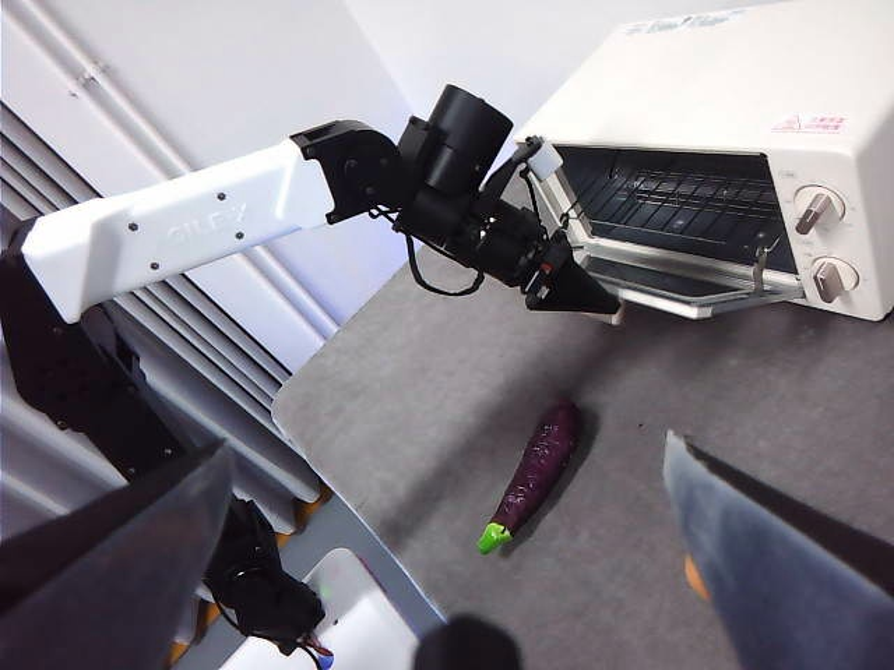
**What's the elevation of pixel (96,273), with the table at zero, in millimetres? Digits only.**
398

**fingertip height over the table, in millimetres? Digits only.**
408

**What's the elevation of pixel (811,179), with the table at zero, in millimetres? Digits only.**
176

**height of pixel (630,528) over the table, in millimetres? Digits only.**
0

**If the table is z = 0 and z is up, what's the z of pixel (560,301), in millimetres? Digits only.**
148

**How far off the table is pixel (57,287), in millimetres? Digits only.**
406

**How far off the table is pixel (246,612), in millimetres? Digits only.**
94

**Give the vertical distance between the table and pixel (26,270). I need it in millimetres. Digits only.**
426

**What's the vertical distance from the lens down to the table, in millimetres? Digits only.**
504

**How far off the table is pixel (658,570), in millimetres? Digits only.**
0

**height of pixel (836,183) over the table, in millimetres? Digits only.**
174

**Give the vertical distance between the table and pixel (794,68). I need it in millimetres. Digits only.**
204

